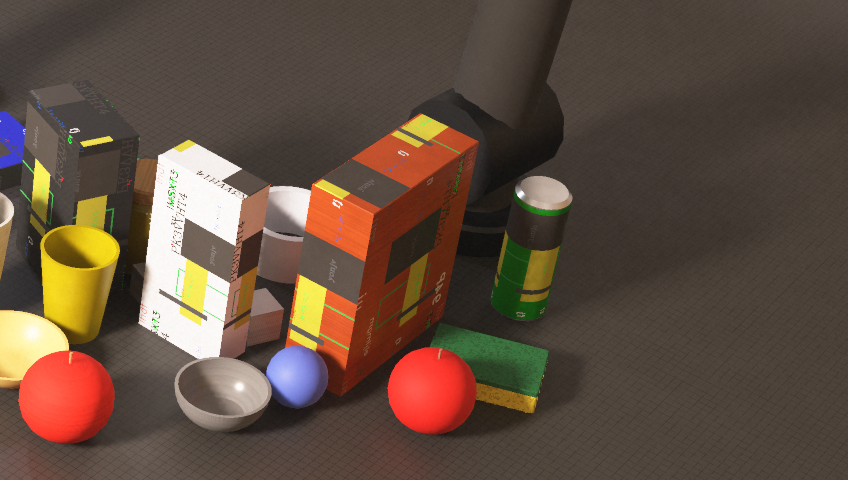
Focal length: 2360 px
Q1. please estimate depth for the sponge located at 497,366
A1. 2.10 m

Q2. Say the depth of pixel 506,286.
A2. 2.19 m

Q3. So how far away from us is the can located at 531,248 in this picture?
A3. 2.15 m

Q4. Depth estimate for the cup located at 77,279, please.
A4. 2.02 m

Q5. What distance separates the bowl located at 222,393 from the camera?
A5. 2.03 m

